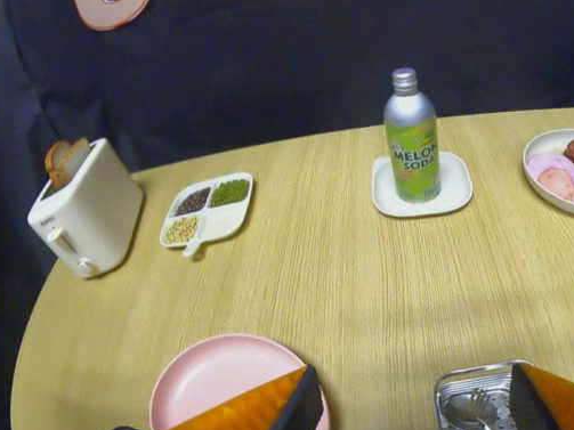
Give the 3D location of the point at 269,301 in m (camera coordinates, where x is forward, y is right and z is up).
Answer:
(0.432, -0.024, -0.115)

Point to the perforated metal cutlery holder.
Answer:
(452, 391)

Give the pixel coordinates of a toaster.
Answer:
(87, 209)

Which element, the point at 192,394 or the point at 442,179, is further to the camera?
the point at 442,179

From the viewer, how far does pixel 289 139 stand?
72.8cm

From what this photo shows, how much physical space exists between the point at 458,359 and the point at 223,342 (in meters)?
0.242

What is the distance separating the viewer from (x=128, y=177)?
0.674 metres

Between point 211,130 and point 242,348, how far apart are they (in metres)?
0.593

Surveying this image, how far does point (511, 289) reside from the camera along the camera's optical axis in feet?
1.071

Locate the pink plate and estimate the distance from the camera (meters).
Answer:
[218, 374], 0.368 meters

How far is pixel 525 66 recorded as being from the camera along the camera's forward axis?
1.771 ft

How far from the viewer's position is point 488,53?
543 millimetres

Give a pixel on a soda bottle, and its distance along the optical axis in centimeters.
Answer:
(412, 140), 39.5 centimeters

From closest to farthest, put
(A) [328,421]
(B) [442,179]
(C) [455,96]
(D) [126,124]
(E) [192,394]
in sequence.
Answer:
(A) [328,421], (E) [192,394], (B) [442,179], (C) [455,96], (D) [126,124]

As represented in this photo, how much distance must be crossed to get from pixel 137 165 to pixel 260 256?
2.095 ft

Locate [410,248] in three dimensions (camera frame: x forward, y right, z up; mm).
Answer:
(421, 144, -45)

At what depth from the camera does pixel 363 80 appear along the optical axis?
0.652m

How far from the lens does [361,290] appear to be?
40.1 centimetres

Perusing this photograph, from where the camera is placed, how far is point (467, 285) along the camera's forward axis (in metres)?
0.352

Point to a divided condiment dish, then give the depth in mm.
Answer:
[208,211], 583 mm

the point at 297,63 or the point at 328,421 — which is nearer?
the point at 328,421

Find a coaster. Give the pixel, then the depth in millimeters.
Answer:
(452, 192), 460 millimeters

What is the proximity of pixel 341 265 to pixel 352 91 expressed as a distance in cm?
41.6
